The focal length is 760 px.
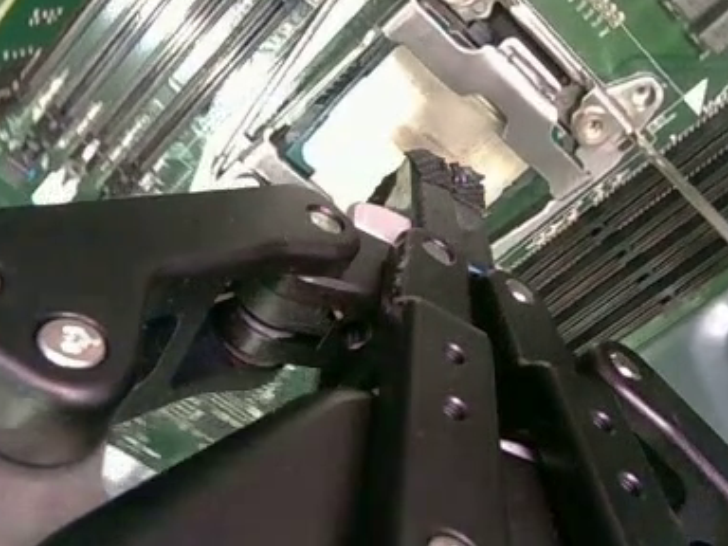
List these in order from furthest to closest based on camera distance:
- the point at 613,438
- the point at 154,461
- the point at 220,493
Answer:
1. the point at 154,461
2. the point at 613,438
3. the point at 220,493

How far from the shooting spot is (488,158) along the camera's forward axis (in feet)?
0.569

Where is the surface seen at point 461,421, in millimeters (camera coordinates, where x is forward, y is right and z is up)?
(82, 11, -16)

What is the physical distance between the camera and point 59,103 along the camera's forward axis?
0.175 meters

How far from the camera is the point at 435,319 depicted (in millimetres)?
98

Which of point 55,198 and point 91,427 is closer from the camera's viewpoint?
point 91,427

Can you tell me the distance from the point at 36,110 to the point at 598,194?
0.138 m

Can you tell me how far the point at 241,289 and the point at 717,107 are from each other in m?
0.129

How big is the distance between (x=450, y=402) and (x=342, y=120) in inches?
3.94

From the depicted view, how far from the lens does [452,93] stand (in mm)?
164

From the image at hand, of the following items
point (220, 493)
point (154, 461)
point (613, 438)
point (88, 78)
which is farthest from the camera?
point (154, 461)

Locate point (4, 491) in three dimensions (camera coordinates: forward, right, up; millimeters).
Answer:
(65, -31, -19)

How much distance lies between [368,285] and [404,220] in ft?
0.079

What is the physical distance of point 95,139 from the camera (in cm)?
18.1

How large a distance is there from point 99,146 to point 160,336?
102mm

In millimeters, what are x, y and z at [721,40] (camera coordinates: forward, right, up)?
(158, 77, 50)

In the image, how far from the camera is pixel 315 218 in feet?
0.374

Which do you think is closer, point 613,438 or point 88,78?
point 613,438

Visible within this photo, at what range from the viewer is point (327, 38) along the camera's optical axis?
0.167m

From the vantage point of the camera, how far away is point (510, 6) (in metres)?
0.158

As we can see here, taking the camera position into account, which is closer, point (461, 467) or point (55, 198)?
point (461, 467)

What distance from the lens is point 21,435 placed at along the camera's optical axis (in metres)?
0.066

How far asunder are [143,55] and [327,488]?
12.7cm
